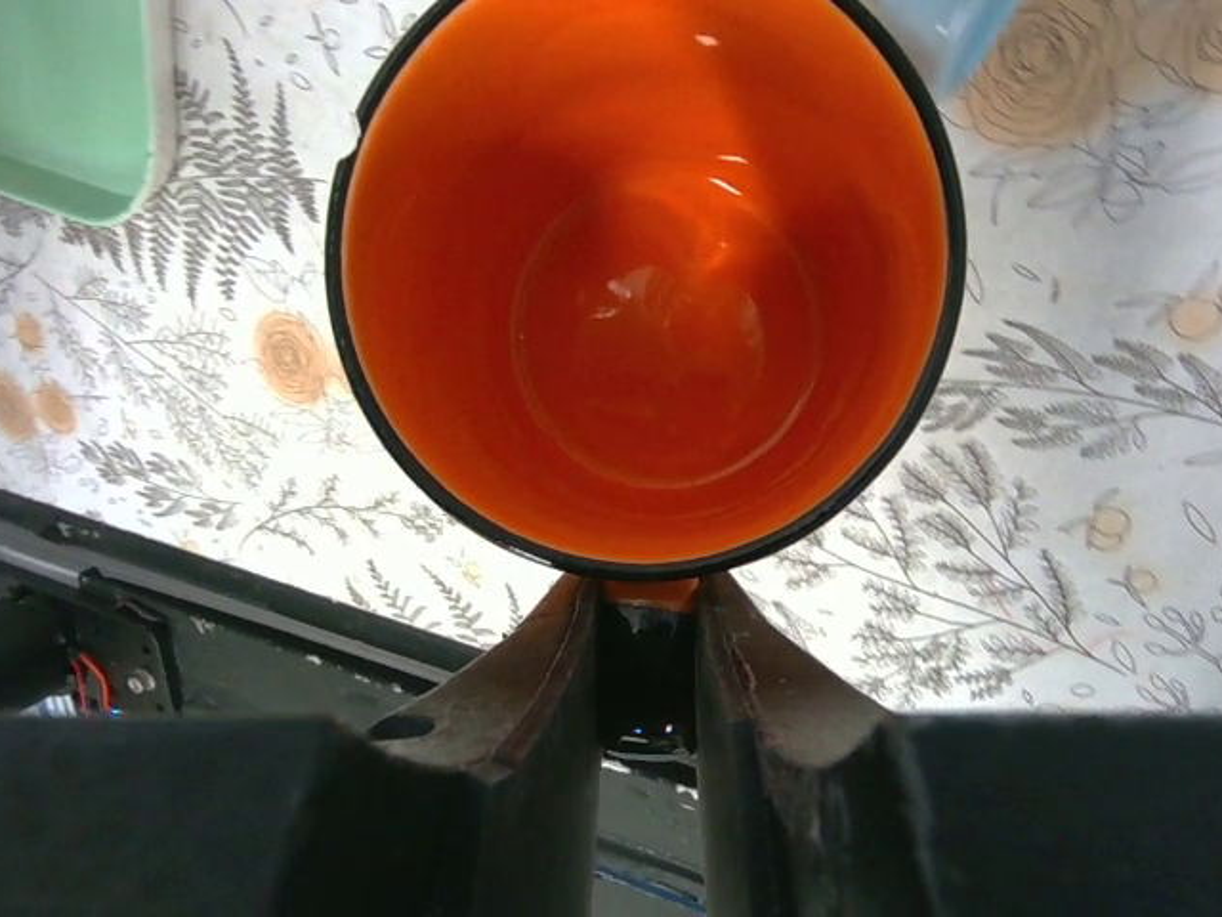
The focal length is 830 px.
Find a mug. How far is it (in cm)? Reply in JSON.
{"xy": [648, 234], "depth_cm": 15.5}
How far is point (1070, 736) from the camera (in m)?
0.033
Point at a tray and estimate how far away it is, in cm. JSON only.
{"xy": [69, 142], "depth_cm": 34.8}
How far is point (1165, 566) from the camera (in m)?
0.235
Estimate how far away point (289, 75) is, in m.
0.296
